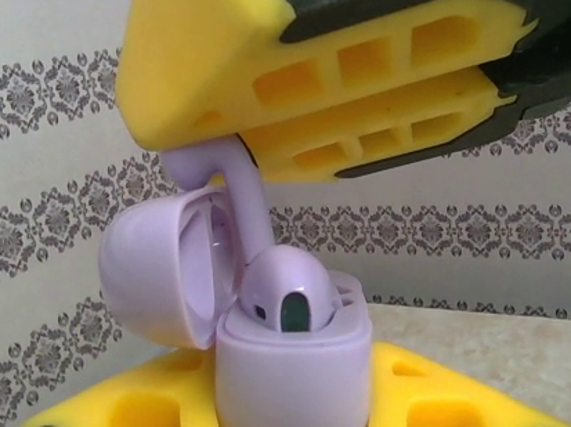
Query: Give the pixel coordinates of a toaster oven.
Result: This photo doesn't show any toaster oven.
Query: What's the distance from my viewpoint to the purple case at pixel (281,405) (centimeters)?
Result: 6.9 centimeters.
